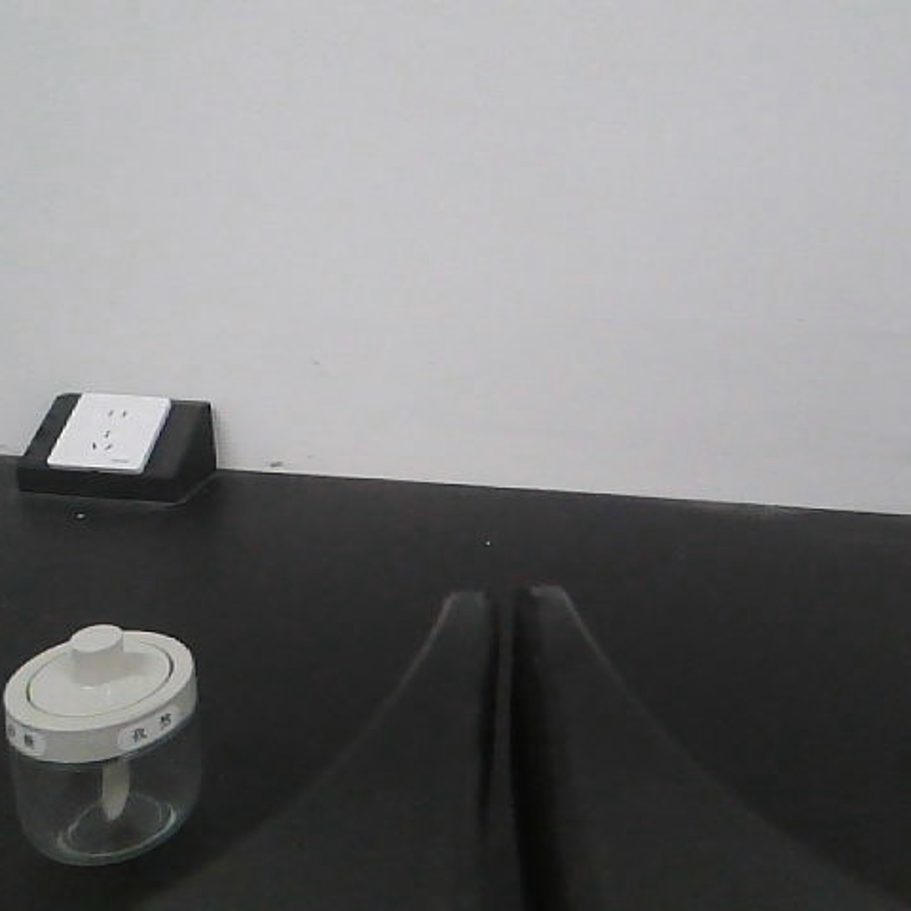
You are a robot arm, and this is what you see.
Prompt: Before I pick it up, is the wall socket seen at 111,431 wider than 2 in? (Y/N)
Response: Y

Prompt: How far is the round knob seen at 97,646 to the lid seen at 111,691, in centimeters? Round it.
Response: 2 cm

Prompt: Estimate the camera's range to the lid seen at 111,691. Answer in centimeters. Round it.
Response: 41 cm

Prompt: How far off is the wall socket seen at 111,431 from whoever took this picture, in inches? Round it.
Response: 34 in

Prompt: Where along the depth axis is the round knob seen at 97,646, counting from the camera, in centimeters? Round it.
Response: 42 cm

